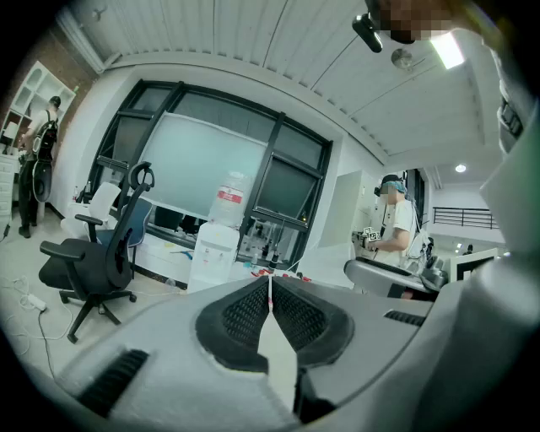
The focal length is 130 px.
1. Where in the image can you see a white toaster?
I can't tell, because I don't see any white toaster.
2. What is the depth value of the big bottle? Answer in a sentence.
Looking through the camera, the big bottle is about 0.93 meters away.
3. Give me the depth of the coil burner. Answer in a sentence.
No coil burner in view, so I can't say.
